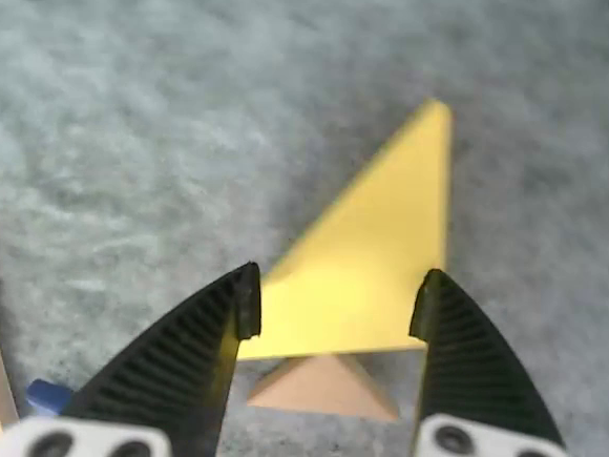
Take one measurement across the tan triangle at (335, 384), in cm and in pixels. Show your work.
Actual size ≈ 4.0 cm
Opposite edges: (265, 377), (385, 390)
Apparent size = √((385 − 265)² + (390 − 377)²) = 121 px
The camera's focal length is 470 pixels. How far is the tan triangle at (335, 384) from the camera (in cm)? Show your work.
Distance = focal length × actual size ÷ apparent size = 470 × 4.0 ÷ 121 = 15.5 cm
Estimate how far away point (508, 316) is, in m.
0.142
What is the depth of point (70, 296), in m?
0.143
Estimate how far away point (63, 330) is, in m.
0.149
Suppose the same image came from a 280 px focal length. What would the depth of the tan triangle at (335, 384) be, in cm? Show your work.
Distance = focal length × actual size ÷ apparent size = 280 × 4.0 ÷ 121 = 9.3 cm
